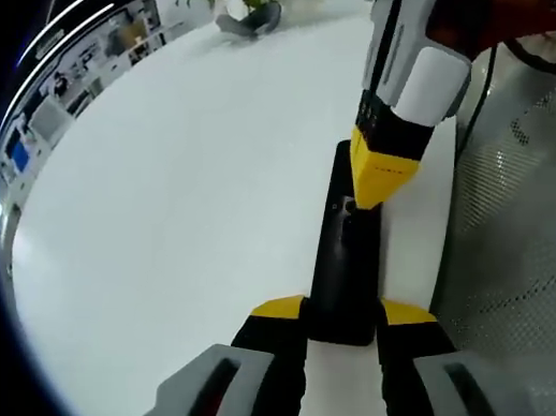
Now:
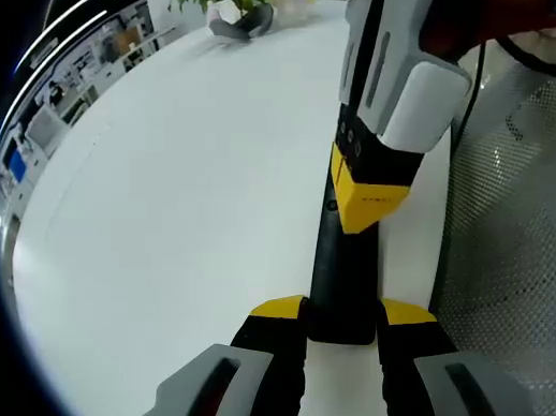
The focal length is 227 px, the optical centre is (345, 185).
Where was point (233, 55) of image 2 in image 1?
[240, 52]
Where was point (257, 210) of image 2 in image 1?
[261, 208]
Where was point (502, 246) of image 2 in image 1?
[504, 251]
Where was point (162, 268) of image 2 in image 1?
[164, 263]
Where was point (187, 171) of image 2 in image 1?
[191, 166]
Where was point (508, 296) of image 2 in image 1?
[507, 302]
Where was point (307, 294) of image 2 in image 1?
[308, 294]
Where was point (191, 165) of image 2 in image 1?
[196, 161]
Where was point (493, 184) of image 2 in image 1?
[496, 190]
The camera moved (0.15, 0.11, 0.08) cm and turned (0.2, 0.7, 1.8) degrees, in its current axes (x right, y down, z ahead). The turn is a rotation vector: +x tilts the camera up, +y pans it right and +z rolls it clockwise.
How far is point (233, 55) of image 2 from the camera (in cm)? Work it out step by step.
Same point in image 1: (240, 52)
Lens distortion: too large to triangulate
Depth by eye ≈ 37.9 cm
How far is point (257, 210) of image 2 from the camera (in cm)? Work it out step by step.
Same point in image 1: (261, 208)
Lens distortion: too large to triangulate
Depth by eye ≈ 16.6 cm
